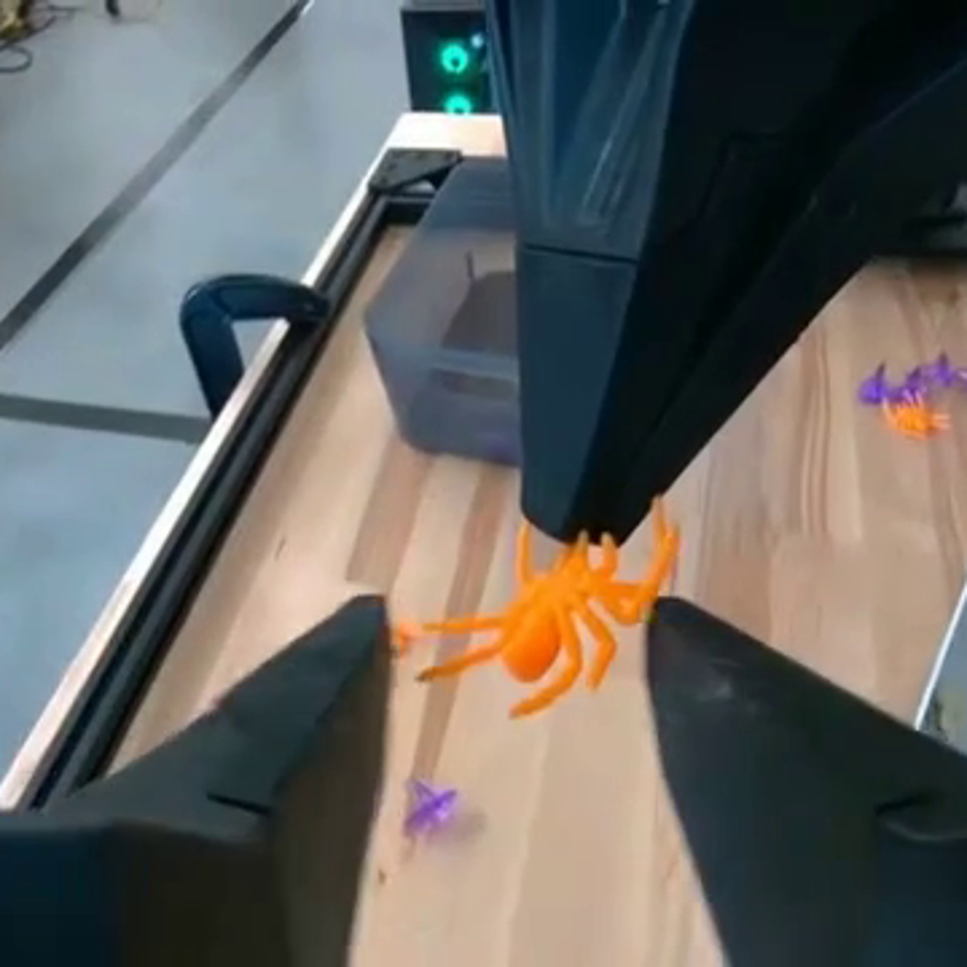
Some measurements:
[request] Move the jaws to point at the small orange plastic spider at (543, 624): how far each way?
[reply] Right by 2 millimetres, then up by 3 millimetres.
